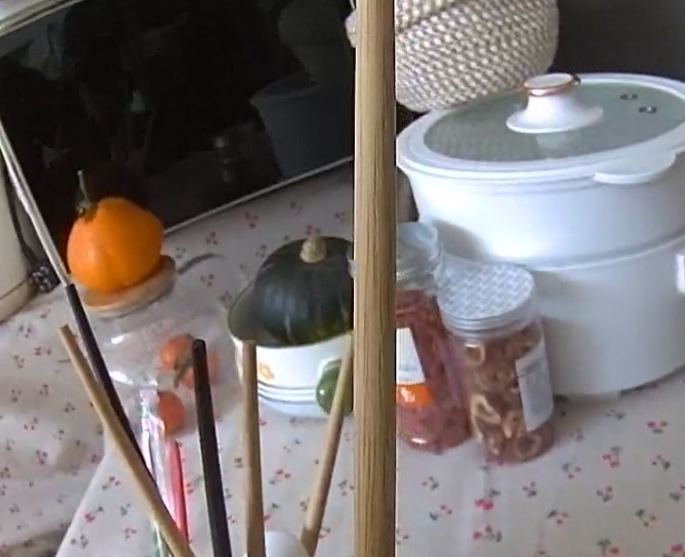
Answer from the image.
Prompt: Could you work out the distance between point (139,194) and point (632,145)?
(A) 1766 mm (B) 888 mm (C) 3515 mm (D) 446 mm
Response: D

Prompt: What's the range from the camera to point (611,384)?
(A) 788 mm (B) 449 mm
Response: B

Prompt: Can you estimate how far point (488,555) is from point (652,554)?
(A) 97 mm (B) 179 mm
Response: A

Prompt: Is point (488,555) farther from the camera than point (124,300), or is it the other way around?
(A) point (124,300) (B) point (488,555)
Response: A

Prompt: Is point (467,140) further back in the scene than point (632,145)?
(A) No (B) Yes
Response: B

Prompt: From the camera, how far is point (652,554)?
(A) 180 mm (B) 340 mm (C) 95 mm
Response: B

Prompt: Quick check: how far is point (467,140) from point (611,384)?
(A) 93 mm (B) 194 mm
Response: B

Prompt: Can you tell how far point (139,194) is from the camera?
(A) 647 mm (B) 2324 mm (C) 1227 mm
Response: A

